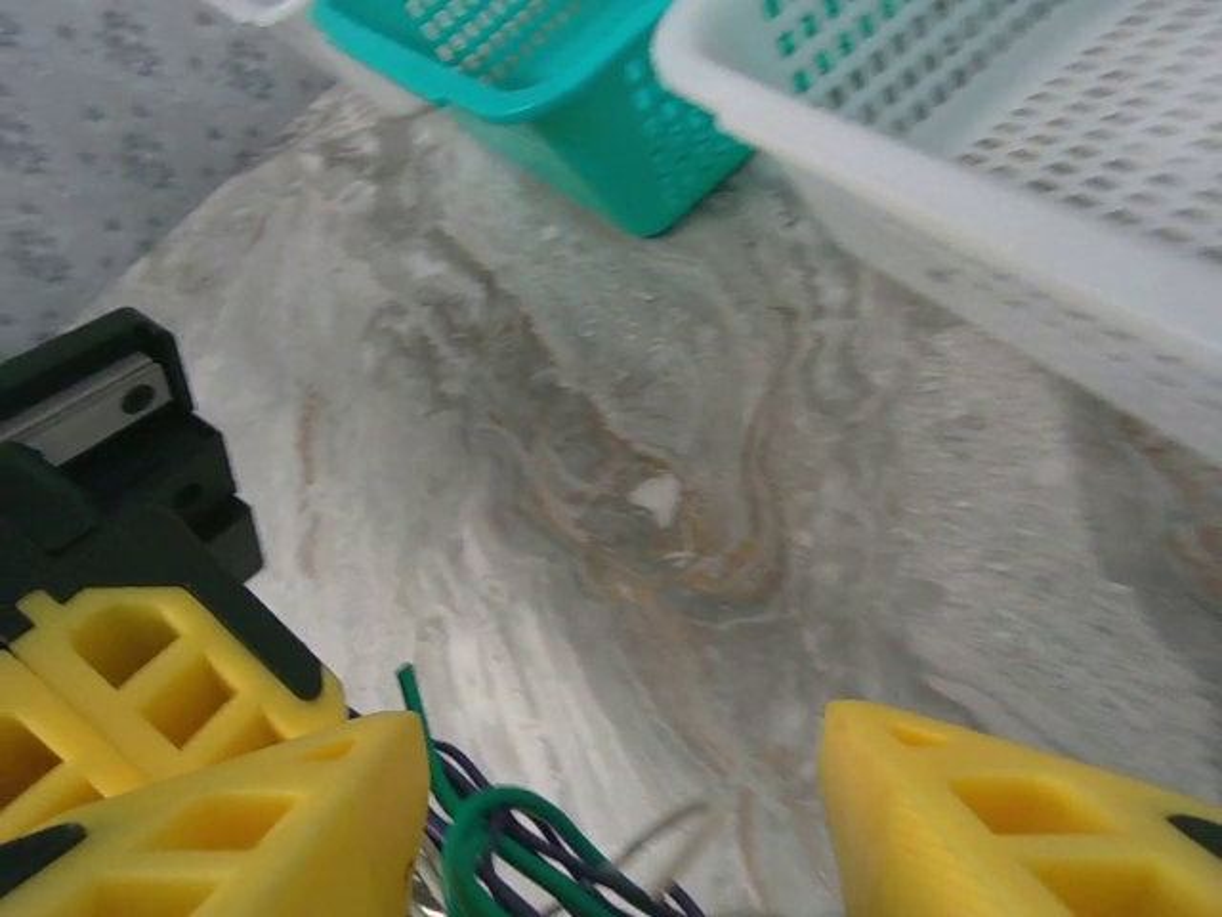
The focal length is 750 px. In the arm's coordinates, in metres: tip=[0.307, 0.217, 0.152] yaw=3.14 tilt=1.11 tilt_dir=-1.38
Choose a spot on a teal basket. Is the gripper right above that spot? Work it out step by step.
Teal basket: pixel (596, 106)
Going straight down, the gripper lands at: (816, 870)
Gap right in the image: about -0.020 m
Gap up in the image: about 0.234 m
Image right, in the arm's axes = (cos(yaw), sin(yaw)) = (cos(3.14), sin(3.14)) = (-1.000, 0.002)
Image up, in the arm's axes = (-sin(yaw), cos(yaw)) = (-0.002, -1.000)
Move = gap right * image right + gap up * image up = -0.020 * (-1.000, 0.002) + 0.234 * (-0.002, -1.000) = (0.020, -0.234) m
Target = tip + move = (0.307, 0.217) + (0.020, -0.234) = (0.327, -0.017) m
Distance to move = sqrt(0.020^2 + (-0.234)^2) = 0.235 m
Lined up (within 0.02 m)? 0.235 >= 0.02, so no
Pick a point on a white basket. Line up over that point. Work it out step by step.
White basket: pixel (1016, 153)
Going straight down, the gripper lands at: (816, 870)
Gap right in the image: about 0.120 m
Gap up in the image: about 0.231 m
Image right, in the arm's axes = (cos(yaw), sin(yaw)) = (cos(3.14), sin(3.14)) = (-1.000, 0.002)
Image up, in the arm's axes = (-sin(yaw), cos(yaw)) = (-0.002, -1.000)
Move = gap right * image right + gap up * image up = 0.120 * (-1.000, 0.002) + 0.231 * (-0.002, -1.000) = (-0.120, -0.231) m
Target = tip + move = (0.307, 0.217) + (-0.120, -0.231) = (0.187, -0.014) m
Distance to move = sqrt((-0.120)^2 + (-0.231)^2) = 0.260 m
Already lined up (within 0.02 m)? 0.260 >= 0.02, so no
